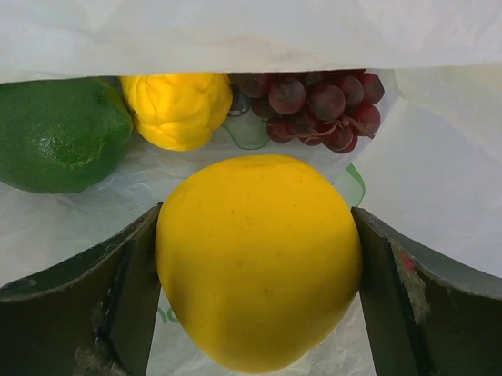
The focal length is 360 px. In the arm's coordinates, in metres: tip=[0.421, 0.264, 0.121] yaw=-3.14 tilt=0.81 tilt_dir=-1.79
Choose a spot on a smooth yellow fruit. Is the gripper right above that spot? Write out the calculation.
Smooth yellow fruit: at (258, 265)
Going straight down, the gripper lands at: (261, 215)
Gap right in the picture ≈ -0.009 m
Gap up in the picture ≈ -0.007 m
Picture right, in the arm's axes = (cos(yaw), sin(yaw)) = (cos(-3.14), sin(-3.14)) = (-1.000, -0.002)
Picture up, in the arm's axes = (-sin(yaw), cos(yaw)) = (0.002, -1.000)
Move = gap right × picture right + gap up × picture up = -0.009 × (-1.000, -0.002) + (-0.007) × (0.002, -1.000) = (0.009, 0.007) m
Target = tip + move = (0.421, 0.264) + (0.009, 0.007) = (0.430, 0.271) m
Distance to move = √(0.009² + 0.007²) = 0.011 m
Lined up (within 0.02 m)? 0.011 < 0.02, so yes
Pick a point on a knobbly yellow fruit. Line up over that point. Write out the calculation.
Knobbly yellow fruit: at (176, 109)
Going straight down, the gripper lands at: (261, 215)
Gap right in the picture ≈ -0.034 m
Gap up in the picture ≈ 0.047 m
Picture right, in the arm's axes = (cos(yaw), sin(yaw)) = (cos(-3.14), sin(-3.14)) = (-1.000, -0.002)
Picture up, in the arm's axes = (-sin(yaw), cos(yaw)) = (0.002, -1.000)
Move = gap right × picture right + gap up × picture up = -0.034 × (-1.000, -0.002) + 0.047 × (0.002, -1.000) = (0.034, -0.047) m
Target = tip + move = (0.421, 0.264) + (0.034, -0.047) = (0.455, 0.217) m
Distance to move = √(0.034² + (-0.047)²) = 0.058 m
Lined up before the move (within 0.02 m)? 0.058 ≥ 0.02, so no
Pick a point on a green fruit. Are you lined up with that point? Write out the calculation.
Green fruit: at (49, 133)
Going straight down, the gripper lands at: (261, 215)
Gap right in the picture ≈ -0.091 m
Gap up in the picture ≈ 0.035 m
Picture right, in the arm's axes = (cos(yaw), sin(yaw)) = (cos(-3.14), sin(-3.14)) = (-1.000, -0.002)
Picture up, in the arm's axes = (-sin(yaw), cos(yaw)) = (0.002, -1.000)
Move = gap right × picture right + gap up × picture up = -0.091 × (-1.000, -0.002) + 0.035 × (0.002, -1.000) = (0.091, -0.035) m
Target = tip + move = (0.421, 0.264) + (0.091, -0.035) = (0.512, 0.229) m
Distance to move = √(0.091² + (-0.035)²) = 0.097 m
Lined up (within 0.02 m)? 0.097 ≥ 0.02, so no
